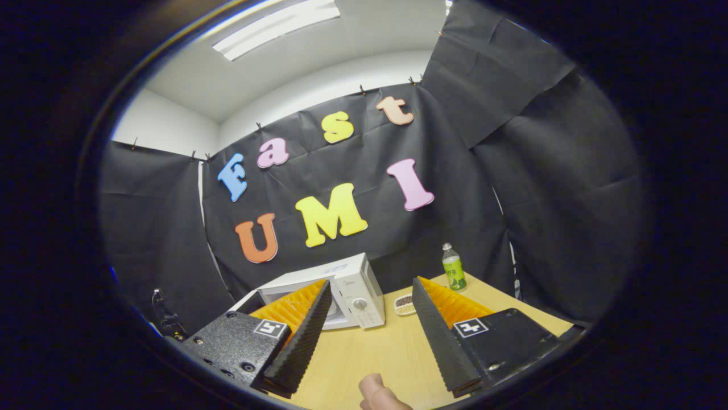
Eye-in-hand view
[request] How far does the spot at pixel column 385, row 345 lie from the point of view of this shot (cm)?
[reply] 38.2 centimeters
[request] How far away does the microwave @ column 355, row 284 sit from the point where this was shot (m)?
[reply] 0.506 meters
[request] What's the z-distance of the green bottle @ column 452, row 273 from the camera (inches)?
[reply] 22.0 inches
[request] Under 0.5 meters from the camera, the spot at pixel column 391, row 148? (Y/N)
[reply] N
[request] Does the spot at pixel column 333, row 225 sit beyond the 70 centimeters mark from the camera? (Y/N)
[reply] Y
